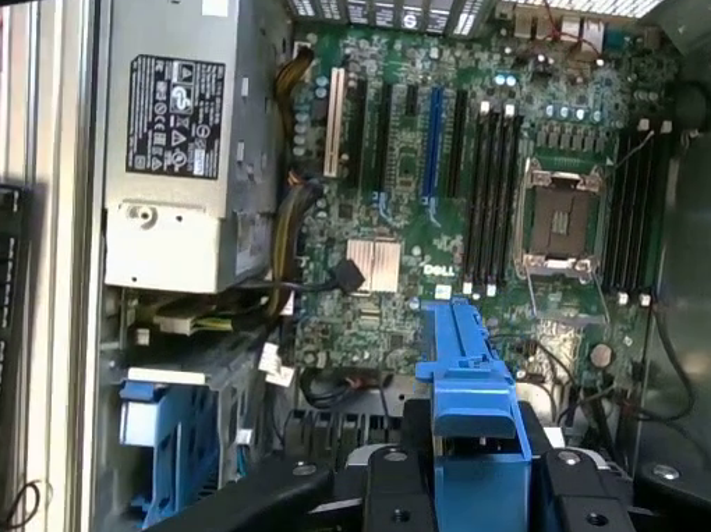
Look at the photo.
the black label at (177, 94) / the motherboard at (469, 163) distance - 9.4 in
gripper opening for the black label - 2.0 in
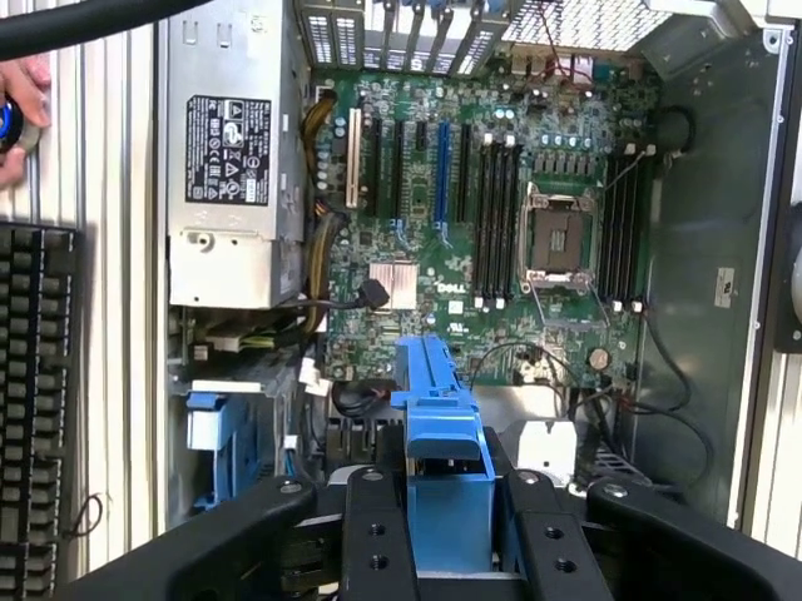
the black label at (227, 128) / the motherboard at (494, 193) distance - 9.9 in
